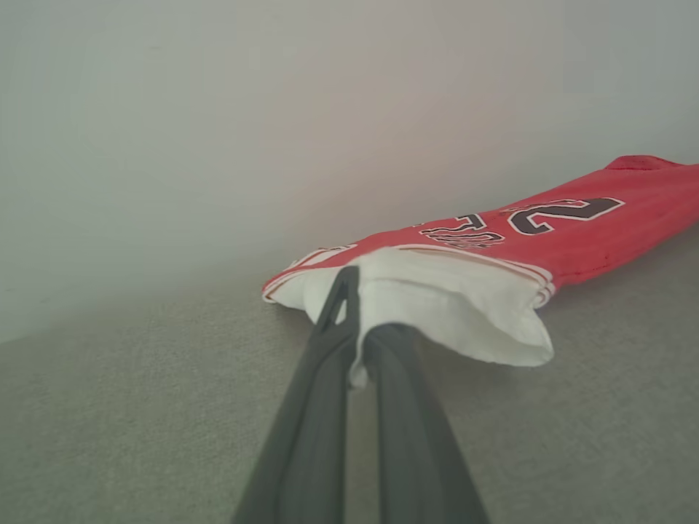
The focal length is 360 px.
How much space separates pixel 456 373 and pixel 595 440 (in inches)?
2.93

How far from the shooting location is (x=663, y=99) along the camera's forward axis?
0.50 meters

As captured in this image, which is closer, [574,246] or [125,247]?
[574,246]

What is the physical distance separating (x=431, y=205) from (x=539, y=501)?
1.367 feet

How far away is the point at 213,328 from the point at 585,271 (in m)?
0.26

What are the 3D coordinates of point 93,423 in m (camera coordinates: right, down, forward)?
(-0.152, 0.096, 0.221)

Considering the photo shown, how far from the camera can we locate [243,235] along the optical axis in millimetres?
487

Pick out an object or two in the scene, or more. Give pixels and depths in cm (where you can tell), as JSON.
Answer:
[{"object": "white sleeve", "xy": [448, 312]}, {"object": "pale wall", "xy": [202, 110], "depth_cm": 38.6}]

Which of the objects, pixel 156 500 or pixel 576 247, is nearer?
pixel 156 500

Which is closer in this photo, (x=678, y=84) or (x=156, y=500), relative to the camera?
(x=156, y=500)

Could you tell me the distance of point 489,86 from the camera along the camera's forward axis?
433 millimetres

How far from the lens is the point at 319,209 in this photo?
19.16 inches

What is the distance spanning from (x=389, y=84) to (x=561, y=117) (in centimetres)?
26.8

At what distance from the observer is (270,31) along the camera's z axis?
1.163 ft

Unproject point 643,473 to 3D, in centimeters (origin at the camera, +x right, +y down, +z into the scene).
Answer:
(13.6, 9.9, 15.3)

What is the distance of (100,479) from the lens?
19.2 centimetres

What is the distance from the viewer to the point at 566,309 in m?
0.23

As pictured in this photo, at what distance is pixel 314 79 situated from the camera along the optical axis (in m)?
0.39
